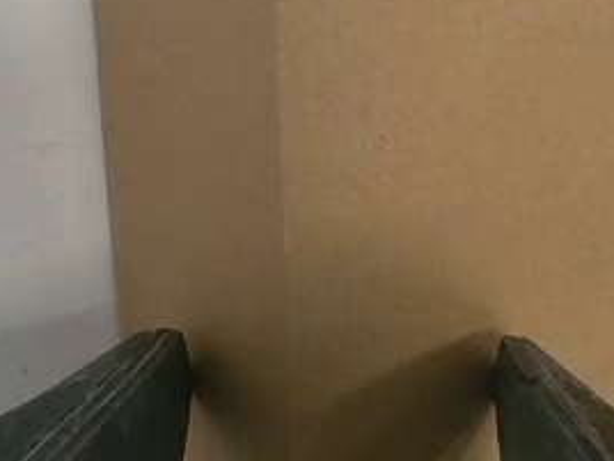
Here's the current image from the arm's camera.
> I'm trying to figure out if the box at x=541, y=35 or the spot at pixel x=271, y=33 is closer to the camera. Which?
1: the spot at pixel x=271, y=33
2: the box at x=541, y=35
1
> Tell me the distance from the camera to the spot at pixel x=81, y=200.
1: 16.8 centimeters
2: 35.5 centimeters
1
> which is deeper the spot at pixel x=587, y=163 or the spot at pixel x=88, y=400
1: the spot at pixel x=587, y=163
2: the spot at pixel x=88, y=400
1
